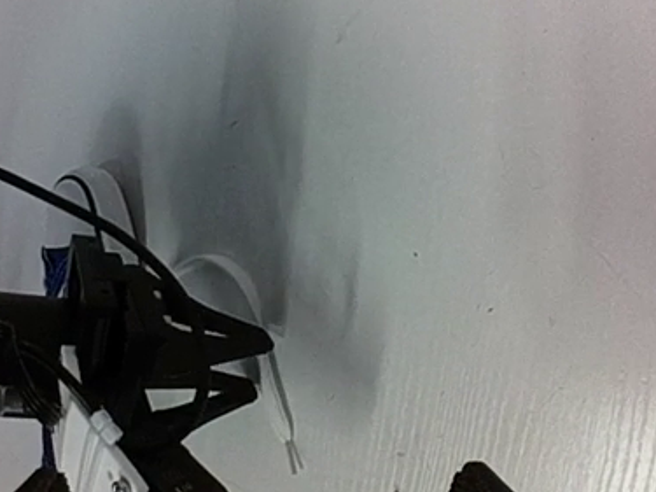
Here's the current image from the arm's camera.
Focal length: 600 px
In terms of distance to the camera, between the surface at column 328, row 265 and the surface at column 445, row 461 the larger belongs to the surface at column 328, row 265.
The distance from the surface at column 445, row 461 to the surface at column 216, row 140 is 21.3 cm.
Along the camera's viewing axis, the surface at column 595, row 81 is 21.6 cm out.
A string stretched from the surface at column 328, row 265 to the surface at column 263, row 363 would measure 6.6 cm.
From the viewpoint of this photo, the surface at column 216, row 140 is 33.9 cm away.
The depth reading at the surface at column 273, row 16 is 31.6 cm.
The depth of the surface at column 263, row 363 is 31.2 cm.
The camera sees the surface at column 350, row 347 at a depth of 28.1 cm.
